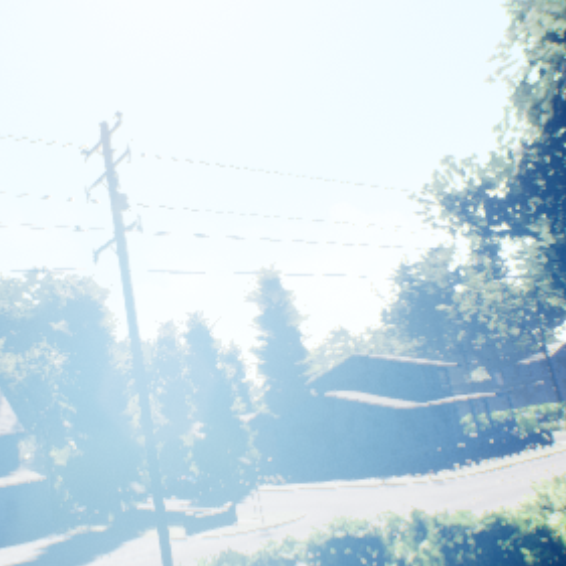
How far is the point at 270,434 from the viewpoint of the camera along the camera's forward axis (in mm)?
78792

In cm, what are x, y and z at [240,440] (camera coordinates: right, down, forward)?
(-425, 1401, 5738)

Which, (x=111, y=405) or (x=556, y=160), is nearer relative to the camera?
(x=556, y=160)

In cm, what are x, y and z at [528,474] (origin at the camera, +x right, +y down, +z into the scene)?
(1202, 988, 3626)

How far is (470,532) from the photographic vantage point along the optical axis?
45.7 ft

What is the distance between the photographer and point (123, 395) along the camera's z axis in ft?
128

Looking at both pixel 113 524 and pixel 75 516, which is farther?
pixel 75 516

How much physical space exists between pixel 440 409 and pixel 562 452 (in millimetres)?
19732

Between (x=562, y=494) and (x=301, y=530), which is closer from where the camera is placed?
(x=562, y=494)

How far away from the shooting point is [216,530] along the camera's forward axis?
2975 cm

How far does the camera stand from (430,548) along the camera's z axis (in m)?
15.8

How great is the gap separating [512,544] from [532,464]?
30.2m

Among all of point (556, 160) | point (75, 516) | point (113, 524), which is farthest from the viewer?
point (75, 516)

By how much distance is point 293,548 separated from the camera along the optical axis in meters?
13.6

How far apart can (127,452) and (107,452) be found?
1260 mm

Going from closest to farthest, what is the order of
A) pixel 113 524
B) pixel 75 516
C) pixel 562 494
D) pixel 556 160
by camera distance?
pixel 562 494
pixel 556 160
pixel 113 524
pixel 75 516

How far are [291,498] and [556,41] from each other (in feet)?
95.7

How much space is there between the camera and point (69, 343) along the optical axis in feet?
128

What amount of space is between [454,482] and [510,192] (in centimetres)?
1763

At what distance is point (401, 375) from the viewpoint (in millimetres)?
63292

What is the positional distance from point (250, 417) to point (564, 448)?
121 feet

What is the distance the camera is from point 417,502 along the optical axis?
31.0 meters

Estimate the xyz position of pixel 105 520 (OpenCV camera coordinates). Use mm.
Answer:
(-12001, 15907, 41366)
